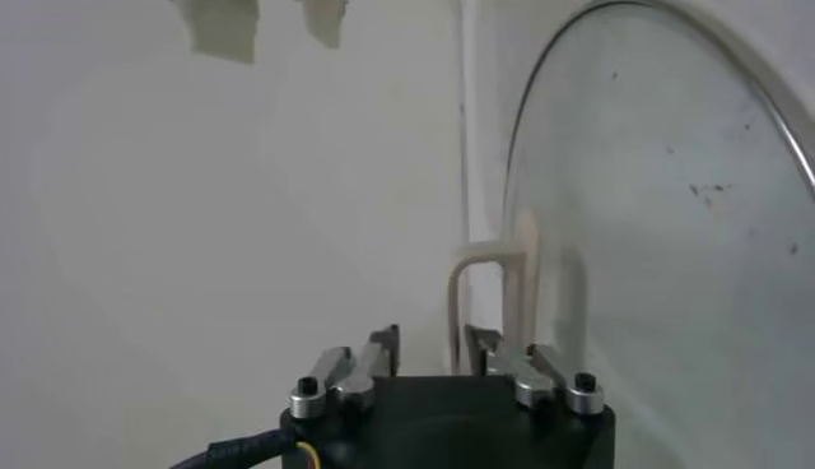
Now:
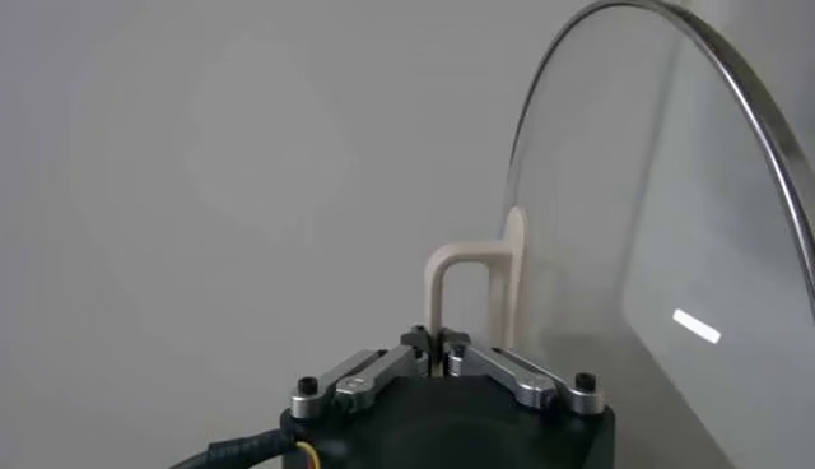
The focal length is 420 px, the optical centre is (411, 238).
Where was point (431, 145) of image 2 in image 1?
[271, 210]
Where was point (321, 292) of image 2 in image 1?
[190, 364]
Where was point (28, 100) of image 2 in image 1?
out of view
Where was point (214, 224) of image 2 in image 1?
[71, 309]
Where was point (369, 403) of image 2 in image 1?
on the gripper
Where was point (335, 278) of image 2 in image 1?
[202, 348]
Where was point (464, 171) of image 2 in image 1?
[307, 230]
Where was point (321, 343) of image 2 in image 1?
[199, 417]
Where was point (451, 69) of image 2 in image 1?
[277, 139]
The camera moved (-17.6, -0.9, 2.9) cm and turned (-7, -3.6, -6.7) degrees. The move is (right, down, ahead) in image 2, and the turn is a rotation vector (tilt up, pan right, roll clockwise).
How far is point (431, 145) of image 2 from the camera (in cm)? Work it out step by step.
Match in image 1: (271, 210)
Lens distortion: small
With the camera's turn undone = (271, 210) rotated by (7, 3.6, 6.7) degrees = (305, 144)
Disparity in x = 305 - 431 = -126 px
Pixels from centre = 305 - 411 = -106 px
Depth = (focal length * move right - pixels from centre * move ahead) / disparity = (420 * (-17.6) - (-106) * 2.9) / (-126) = (-7392 - (-307.4)) / (-126) = -7084.6 / (-126) = 56.2 cm
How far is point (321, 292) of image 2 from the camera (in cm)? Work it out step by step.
Match in image 1: (190, 364)
Lens distortion: small
With the camera's turn undone = (190, 364) rotated by (7, 3.6, 6.7) degrees = (218, 284)
Disparity in x = 218 - 321 = -103 px
Pixels from centre = 218 - 411 = -193 px
Depth = (focal length * move right - pixels from centre * move ahead) / disparity = (420 * (-17.6) - (-193) * 2.9) / (-103) = (-7392 - (-559.7)) / (-103) = -6832.3 / (-103) = 66.3 cm
